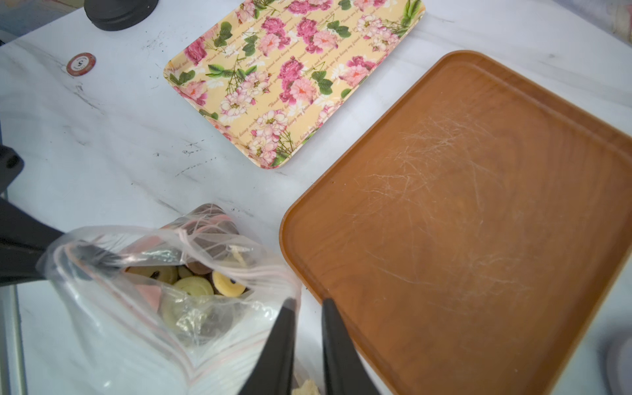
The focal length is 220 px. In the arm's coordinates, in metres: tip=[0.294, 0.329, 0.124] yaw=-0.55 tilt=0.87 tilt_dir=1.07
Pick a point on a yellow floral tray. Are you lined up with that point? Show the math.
Yellow floral tray: pixel (268, 73)
Where the gripper would land if lowered straight down: (316, 302)
Gap right in the picture ≈ -0.058 m
Gap up in the picture ≈ 0.244 m
Picture right, in the arm's axes = (cos(yaw), sin(yaw)) = (cos(-0.55), sin(-0.55)) = (0.853, -0.523)
Picture up, in the arm's axes = (-sin(yaw), cos(yaw)) = (0.523, 0.853)
Move = gap right * picture right + gap up * picture up = -0.058 * (0.853, -0.523) + 0.244 * (0.523, 0.853) = (0.078, 0.238) m
Target = tip + move = (0.294, 0.329) + (0.078, 0.238) = (0.372, 0.567) m
Distance to move = sqrt(0.078^2 + 0.238^2) = 0.250 m
Lined up (within 0.02 m)? 0.250 >= 0.02, so no
